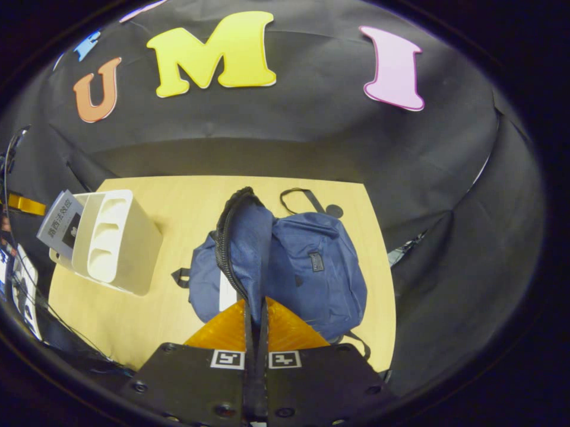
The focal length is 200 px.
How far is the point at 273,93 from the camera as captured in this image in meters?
0.438

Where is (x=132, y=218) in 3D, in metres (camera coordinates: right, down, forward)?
(-0.347, 0.003, 0.349)

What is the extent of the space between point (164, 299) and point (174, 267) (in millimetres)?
107

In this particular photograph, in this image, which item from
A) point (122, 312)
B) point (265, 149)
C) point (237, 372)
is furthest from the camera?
point (265, 149)

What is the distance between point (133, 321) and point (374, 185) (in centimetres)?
94.2

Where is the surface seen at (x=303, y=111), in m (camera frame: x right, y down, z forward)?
(0.063, -0.326, 0.481)

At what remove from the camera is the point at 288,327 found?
9.3 centimetres

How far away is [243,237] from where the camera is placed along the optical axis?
0.149 meters

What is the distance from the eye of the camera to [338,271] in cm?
41.8

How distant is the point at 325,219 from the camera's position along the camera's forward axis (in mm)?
504

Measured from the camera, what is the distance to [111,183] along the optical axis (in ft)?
2.248

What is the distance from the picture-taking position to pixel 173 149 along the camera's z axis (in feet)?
1.940

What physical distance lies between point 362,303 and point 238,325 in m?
0.373

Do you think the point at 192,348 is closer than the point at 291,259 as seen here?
Yes

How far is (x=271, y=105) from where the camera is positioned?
469 mm

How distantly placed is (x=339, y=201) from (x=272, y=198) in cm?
22.6

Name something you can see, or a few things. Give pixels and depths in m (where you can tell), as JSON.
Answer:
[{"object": "bookshelf", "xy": [122, 243], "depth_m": 0.303}, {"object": "table", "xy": [175, 196], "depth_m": 0.641}, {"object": "book", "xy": [63, 222]}, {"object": "blue schoolbag", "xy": [317, 267], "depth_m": 0.418}]

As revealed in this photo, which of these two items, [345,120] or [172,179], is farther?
[172,179]
